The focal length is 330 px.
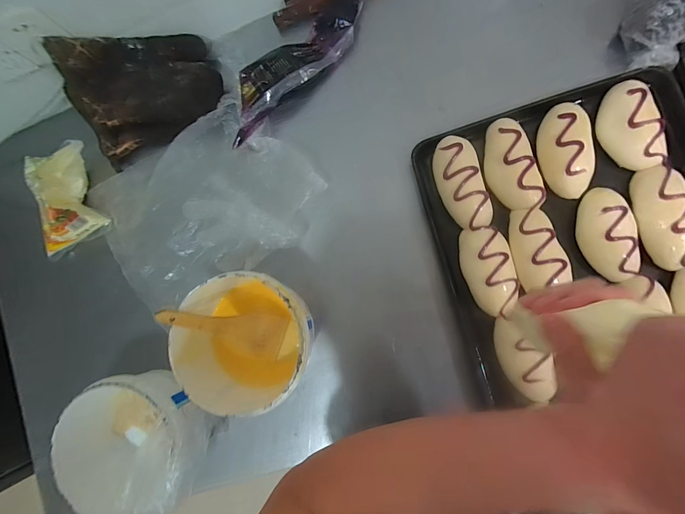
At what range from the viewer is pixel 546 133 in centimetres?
50.5

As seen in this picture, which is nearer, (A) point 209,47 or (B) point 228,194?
(B) point 228,194

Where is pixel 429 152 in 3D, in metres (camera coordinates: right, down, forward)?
(0.144, -0.174, 0.538)

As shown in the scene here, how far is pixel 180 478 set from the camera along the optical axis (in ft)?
1.558

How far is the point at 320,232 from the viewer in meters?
0.573

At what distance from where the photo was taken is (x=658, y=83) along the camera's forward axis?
493mm

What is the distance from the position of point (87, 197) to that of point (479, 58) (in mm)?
806

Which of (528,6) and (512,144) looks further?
(528,6)

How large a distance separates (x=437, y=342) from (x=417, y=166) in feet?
0.969

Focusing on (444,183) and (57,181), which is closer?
(444,183)

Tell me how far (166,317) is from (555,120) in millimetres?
656

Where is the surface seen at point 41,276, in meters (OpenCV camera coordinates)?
(-0.744, 0.047, 0.803)

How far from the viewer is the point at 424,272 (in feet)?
1.820

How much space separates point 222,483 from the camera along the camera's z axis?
1.768ft

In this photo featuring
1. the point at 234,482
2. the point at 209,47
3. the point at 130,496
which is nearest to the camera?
the point at 130,496

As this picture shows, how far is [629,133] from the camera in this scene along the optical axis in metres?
0.483

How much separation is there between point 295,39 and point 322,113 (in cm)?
13.8

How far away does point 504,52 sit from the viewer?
60.0 cm

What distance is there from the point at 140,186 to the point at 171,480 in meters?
0.510

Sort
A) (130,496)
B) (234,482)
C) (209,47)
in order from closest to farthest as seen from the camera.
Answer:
1. (130,496)
2. (234,482)
3. (209,47)

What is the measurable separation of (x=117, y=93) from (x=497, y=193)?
66.8 cm

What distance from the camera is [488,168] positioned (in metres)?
0.524

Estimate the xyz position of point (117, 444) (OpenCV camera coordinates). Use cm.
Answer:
(-42.1, 35.1, 60.9)
